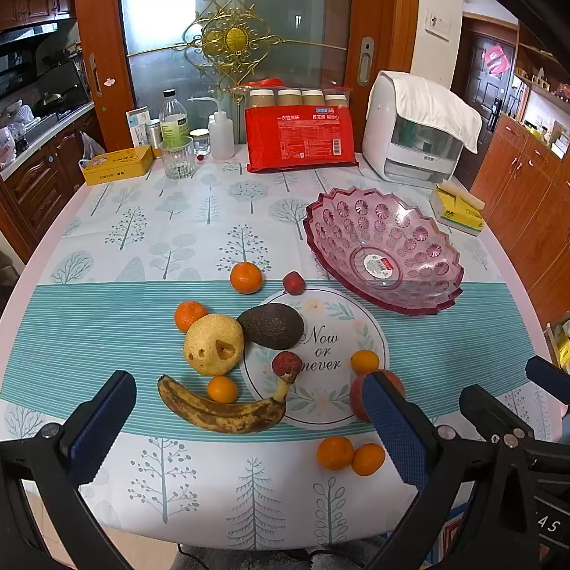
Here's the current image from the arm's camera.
Which direction, right or left, would you tug the yellow tissue pack to get it farther from the middle of the image?
right

After a quarter turn to the left, which edge would the empty pink plastic bowl at (383, 249) be closer to, the top or bottom?
top

Sweeping across the picture rightward, which of the yellow tissue pack or the yellow pear gets touched first?
the yellow pear

If a spotlight crossed the photo starting at the right edge, would it light the towel at (429, 105) after or before lighting the centre?
before

Suppose you list the objects from nearest to farthest relative to the camera. Is the yellow pear listed later than the yellow tissue pack?
no

